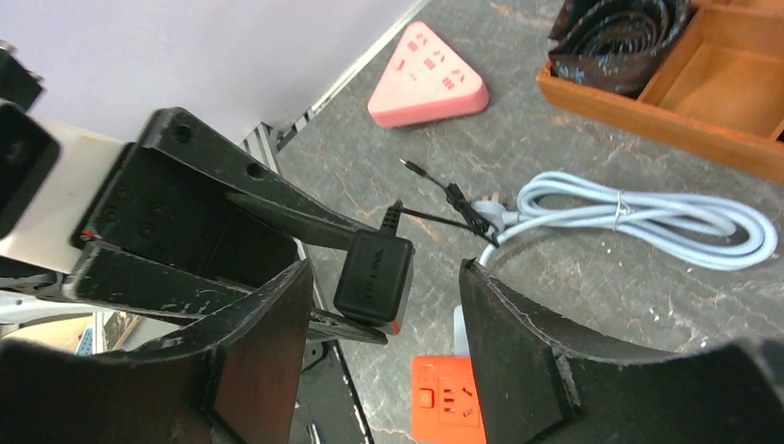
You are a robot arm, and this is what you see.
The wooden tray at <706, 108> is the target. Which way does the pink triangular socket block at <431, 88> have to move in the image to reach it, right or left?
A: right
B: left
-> A
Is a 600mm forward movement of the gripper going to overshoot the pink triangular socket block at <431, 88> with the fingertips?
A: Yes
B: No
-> A
